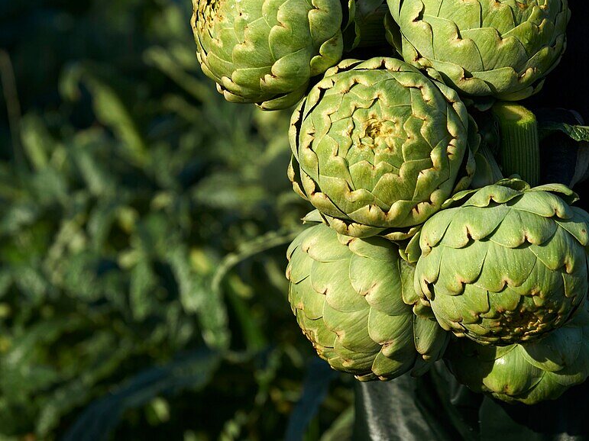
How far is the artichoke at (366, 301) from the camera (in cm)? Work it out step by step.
Opposite edges: (317, 224), (397, 377)
Physical size ≈ 10.5 cm
Size in pixels = √((397 − 317)² + (377 − 224)²) = 173 px
Focal length ≈ 2310 px
Distance = focal length × physical size ÷ size in pixels = 2310 × 10.5 ÷ 173 = 140.2 cm
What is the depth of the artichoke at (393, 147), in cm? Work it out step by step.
Opposite edges: (289, 166), (475, 166)
Physical size ≈ 10.8 cm
Size in pixels = 475 − 289 = 186 px
Distance = focal length × physical size ÷ size in pixels = 2310 × 10.8 ÷ 186 = 134.1 cm
